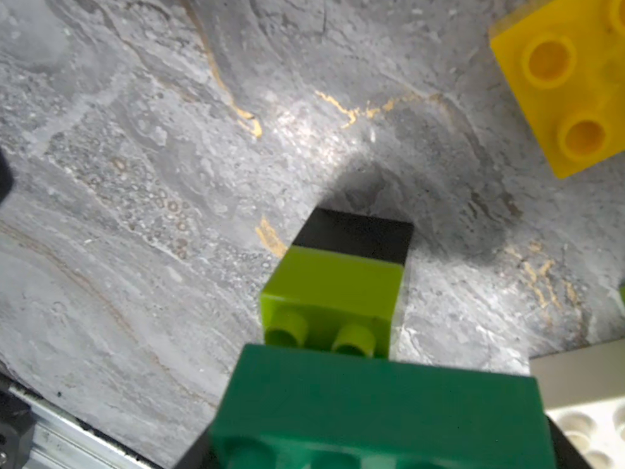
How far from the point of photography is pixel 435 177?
0.11 m

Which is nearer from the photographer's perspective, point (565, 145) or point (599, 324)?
point (565, 145)

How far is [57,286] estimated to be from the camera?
191 millimetres

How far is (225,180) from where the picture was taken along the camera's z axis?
13.4cm

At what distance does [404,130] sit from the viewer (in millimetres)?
107

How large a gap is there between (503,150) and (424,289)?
4.9 centimetres

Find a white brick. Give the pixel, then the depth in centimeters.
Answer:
(608, 420), 11.0 centimeters

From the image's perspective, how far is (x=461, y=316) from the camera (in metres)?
0.13

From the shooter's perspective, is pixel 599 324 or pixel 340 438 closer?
pixel 340 438

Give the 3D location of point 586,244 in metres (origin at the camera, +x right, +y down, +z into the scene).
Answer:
(0.075, 0.003, 0.106)

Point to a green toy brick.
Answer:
(380, 399)

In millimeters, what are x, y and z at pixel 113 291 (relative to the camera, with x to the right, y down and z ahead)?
(-73, 19, 179)

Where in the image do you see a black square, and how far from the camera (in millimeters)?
(356, 237), 114 millimeters

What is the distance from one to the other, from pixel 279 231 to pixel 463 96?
0.07m

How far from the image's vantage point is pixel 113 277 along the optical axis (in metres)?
0.17

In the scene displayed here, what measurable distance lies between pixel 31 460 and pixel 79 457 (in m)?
0.04

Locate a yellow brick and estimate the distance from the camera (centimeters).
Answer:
(608, 54), 6.8 centimeters

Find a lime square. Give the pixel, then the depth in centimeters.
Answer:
[329,288], 9.9 centimeters

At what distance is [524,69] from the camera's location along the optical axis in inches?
2.86

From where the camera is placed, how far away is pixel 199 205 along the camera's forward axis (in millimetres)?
142

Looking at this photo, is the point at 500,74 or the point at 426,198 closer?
the point at 500,74

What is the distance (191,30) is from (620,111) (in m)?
0.10
